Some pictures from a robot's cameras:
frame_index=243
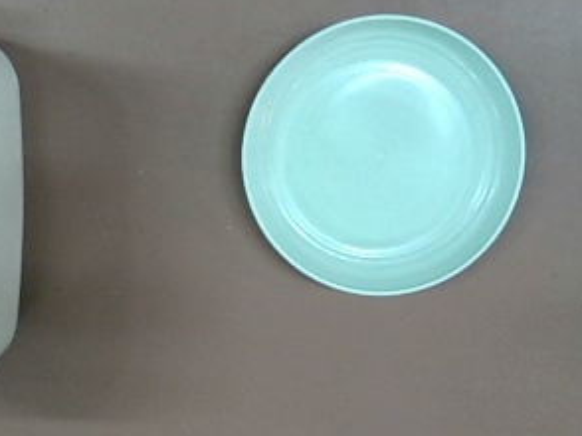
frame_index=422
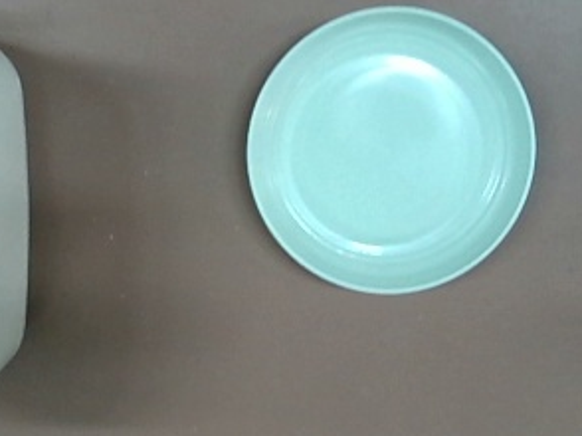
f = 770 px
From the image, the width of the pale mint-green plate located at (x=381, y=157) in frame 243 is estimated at 20 centimeters.
